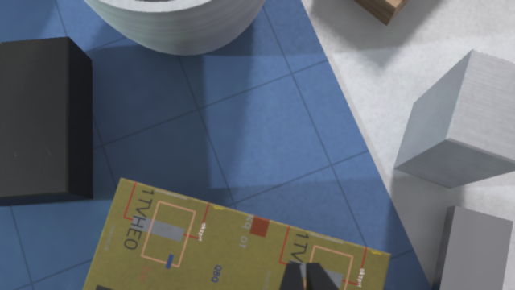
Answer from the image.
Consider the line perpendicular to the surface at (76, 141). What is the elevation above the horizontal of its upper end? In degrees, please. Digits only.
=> 0
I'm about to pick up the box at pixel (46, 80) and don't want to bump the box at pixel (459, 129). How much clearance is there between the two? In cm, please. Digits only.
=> 15.3
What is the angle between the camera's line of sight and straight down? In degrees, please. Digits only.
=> 12
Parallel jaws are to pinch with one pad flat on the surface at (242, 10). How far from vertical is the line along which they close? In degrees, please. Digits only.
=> 86
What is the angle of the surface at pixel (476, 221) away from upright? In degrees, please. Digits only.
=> 90
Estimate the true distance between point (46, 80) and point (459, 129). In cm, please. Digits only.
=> 17.8
